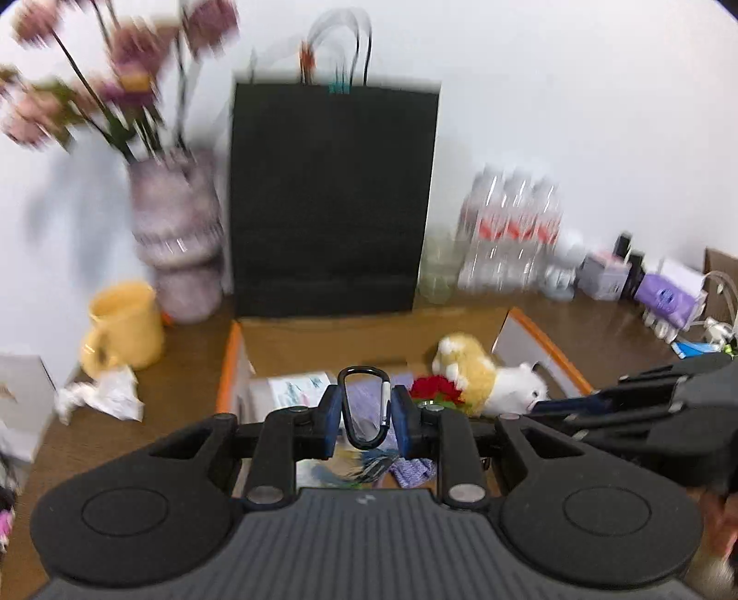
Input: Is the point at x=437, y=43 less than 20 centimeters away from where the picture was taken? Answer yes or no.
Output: no
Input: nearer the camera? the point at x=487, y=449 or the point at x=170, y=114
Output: point at x=487, y=449
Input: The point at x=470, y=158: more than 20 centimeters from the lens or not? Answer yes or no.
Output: yes
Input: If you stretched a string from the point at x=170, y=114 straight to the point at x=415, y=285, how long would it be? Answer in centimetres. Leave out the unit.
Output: 45.8
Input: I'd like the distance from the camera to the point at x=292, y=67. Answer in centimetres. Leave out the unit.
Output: 39.9
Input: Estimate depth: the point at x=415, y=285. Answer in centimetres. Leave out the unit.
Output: 49.1
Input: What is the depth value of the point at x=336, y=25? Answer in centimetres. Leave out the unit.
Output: 37.8
